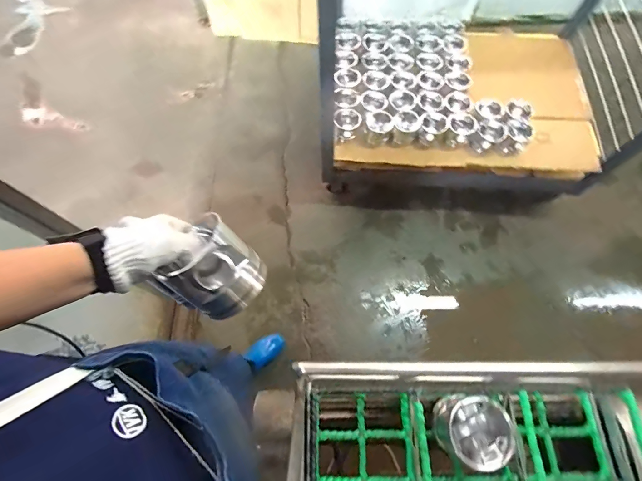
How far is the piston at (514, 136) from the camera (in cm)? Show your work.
Endpoints: (522, 121), (509, 154)
Physical span ~ 13.0 cm
Span in the image = sqrt((522 - 509)**2 + (154 - 121)**2) = 35 px
Focal length ~ 330 px
Distance from the camera = focal length * physical span / span in the image = 330 * 13.0 / 35 = 122.6 cm
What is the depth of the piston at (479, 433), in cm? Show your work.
Endpoints: (432, 429), (515, 430)
Physical span ~ 12.9 cm
Span in the image = sqrt((515 - 432)**2 + (430 - 429)**2) = 83 px
Distance from the camera = focal length * physical span / span in the image = 330 * 12.9 / 83 = 51.3 cm
